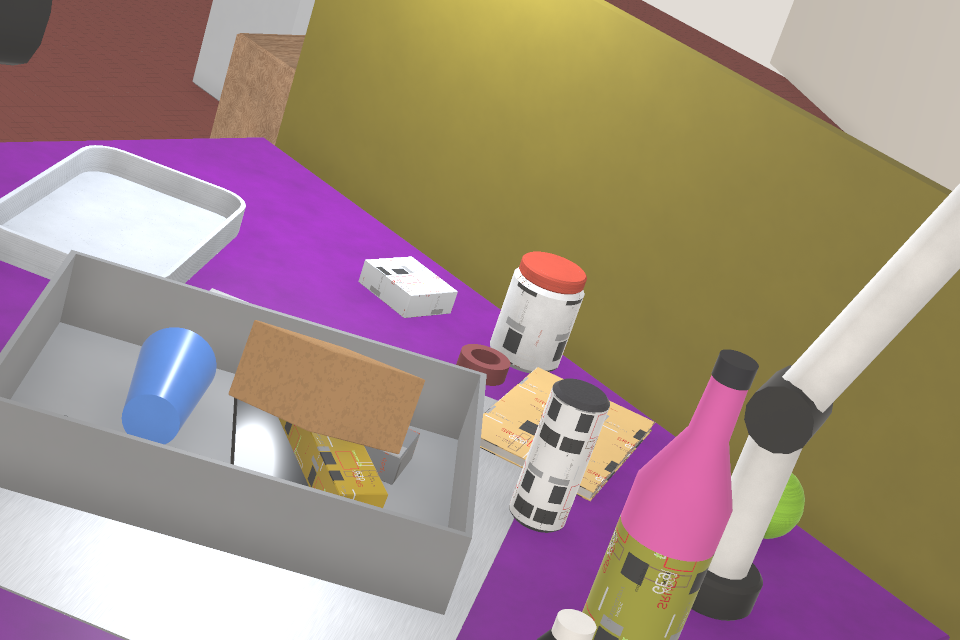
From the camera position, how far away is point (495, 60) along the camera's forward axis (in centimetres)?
203.4

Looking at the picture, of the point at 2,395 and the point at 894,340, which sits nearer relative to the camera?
the point at 2,395

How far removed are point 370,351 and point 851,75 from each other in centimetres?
467.5

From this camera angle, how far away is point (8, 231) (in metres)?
1.74

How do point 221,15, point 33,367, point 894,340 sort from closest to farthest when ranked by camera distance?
point 33,367 < point 894,340 < point 221,15

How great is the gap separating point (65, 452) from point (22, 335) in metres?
0.14

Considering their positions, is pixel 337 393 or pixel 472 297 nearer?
pixel 337 393

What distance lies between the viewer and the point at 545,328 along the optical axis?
1.86 metres

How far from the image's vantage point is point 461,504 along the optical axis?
4.890 feet

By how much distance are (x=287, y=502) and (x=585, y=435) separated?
0.29 metres

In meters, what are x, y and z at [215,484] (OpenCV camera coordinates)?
(-0.206, 0.128, 1.387)

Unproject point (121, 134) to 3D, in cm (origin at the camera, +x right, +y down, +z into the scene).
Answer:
(-80.7, -41.7, 401.2)

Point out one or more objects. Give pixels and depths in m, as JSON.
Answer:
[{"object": "cup", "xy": [167, 383], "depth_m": 1.492}, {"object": "tray", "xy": [117, 216], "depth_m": 1.917}]

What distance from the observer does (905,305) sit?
1.42m

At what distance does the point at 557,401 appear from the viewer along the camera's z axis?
154.4cm

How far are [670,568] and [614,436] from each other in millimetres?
475

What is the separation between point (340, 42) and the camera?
221.3 centimetres

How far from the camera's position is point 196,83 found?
4455 millimetres
